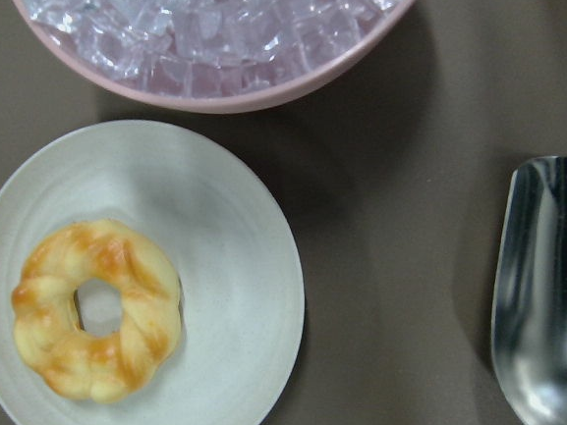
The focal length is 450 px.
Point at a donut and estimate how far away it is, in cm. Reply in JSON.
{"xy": [84, 366], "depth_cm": 26.4}
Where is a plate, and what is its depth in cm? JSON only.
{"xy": [156, 176], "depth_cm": 28.1}
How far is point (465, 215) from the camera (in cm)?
25.2
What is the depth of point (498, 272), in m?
0.24
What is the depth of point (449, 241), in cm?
25.4
